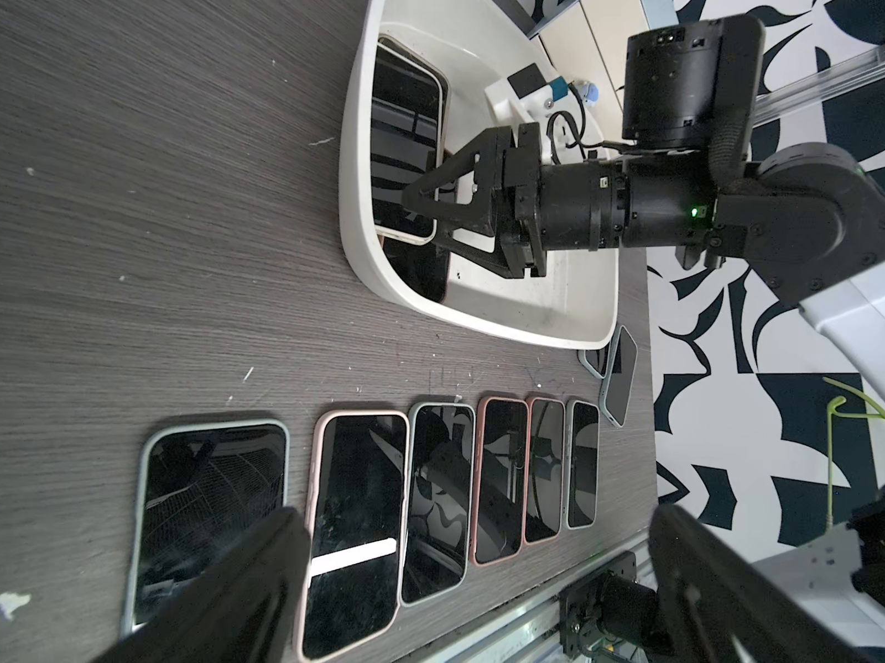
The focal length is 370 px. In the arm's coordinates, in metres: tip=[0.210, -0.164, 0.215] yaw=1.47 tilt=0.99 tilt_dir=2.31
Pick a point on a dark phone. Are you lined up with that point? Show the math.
Dark phone: at (500, 461)
Spot straight below the gripper: (244, 453)
Offset right in the image: about 0.240 m
Offset up in the image: about -0.028 m
Image right, in the arm's axes = (cos(yaw), sin(yaw)) = (cos(1.47), sin(1.47)) = (0.101, 0.995)
Image up, in the arm's axes = (-sin(yaw), cos(yaw)) = (-0.995, 0.101)
Move = offset right * image right + offset up * image up = 0.240 * (0.101, 0.995) + (-0.028) * (-0.995, 0.101) = (0.052, 0.236) m
Target = tip + move = (0.210, -0.164) + (0.052, 0.236) = (0.262, 0.072) m
Length of the move = sqrt(0.052^2 + 0.236^2) = 0.242 m
Lined up (within 0.02 m)? 0.242 >= 0.02, so no
